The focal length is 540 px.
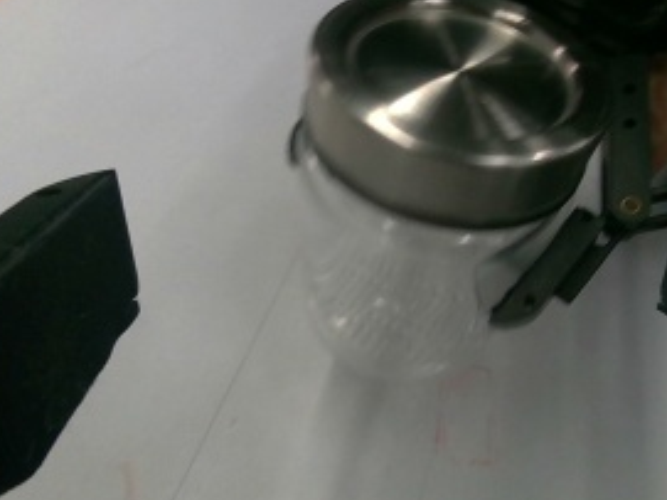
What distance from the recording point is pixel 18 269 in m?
0.064

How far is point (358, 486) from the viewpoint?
220mm

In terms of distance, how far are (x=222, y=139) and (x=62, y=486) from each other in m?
0.204

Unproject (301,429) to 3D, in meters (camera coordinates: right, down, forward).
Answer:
(-0.013, 0.077, 0.232)

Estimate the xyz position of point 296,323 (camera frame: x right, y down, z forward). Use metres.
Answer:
(-0.017, 0.036, 0.262)

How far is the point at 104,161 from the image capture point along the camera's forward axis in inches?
12.65

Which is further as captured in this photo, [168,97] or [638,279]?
[168,97]

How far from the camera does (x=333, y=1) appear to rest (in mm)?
438

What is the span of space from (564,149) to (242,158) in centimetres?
24.4

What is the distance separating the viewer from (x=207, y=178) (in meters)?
0.315

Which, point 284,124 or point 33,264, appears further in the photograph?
point 284,124

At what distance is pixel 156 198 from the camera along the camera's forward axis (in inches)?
12.03

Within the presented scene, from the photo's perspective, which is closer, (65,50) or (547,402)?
(547,402)

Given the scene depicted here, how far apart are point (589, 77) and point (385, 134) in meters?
0.057

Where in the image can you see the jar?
[404,279]

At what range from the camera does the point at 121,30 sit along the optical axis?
1.312 feet

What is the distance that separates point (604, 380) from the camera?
0.811 feet

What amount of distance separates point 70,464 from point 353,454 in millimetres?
114
